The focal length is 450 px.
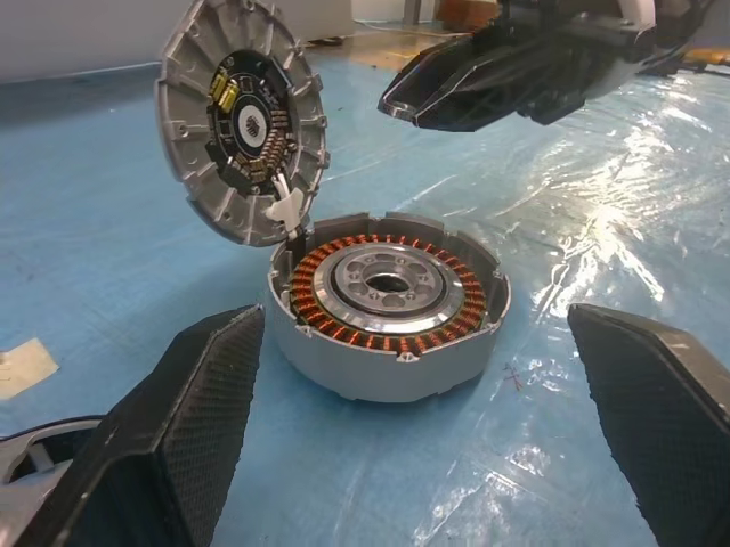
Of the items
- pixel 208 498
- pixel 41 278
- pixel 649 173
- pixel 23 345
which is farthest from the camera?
pixel 649 173

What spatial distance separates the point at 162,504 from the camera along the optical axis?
6.2cm

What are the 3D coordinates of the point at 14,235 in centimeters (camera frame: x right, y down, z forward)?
(-20.0, -2.5, 24.9)

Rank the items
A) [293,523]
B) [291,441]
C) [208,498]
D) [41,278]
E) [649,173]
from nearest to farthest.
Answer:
[208,498] < [293,523] < [291,441] < [41,278] < [649,173]

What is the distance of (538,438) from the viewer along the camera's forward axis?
0.167 m

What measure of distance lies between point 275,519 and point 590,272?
0.214 m

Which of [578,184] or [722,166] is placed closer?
[578,184]

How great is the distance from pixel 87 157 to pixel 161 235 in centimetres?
14.7

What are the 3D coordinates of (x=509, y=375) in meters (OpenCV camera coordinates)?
(0.061, 0.041, 0.192)

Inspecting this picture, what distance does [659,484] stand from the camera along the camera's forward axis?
72mm

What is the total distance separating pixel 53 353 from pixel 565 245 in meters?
0.278

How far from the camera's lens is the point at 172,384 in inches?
2.68

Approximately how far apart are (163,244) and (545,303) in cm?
21.1

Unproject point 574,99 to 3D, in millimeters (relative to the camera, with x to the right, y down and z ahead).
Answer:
(93, -81, 199)

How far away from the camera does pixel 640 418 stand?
0.077 metres

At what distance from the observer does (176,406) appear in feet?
0.211

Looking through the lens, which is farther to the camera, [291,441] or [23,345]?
[23,345]

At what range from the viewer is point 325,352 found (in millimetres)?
152

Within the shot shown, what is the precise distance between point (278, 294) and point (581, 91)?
15.8cm

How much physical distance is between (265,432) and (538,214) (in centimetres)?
24.2

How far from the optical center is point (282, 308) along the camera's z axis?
0.161 metres

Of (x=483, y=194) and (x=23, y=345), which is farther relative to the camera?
(x=483, y=194)

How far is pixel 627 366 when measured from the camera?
0.264ft
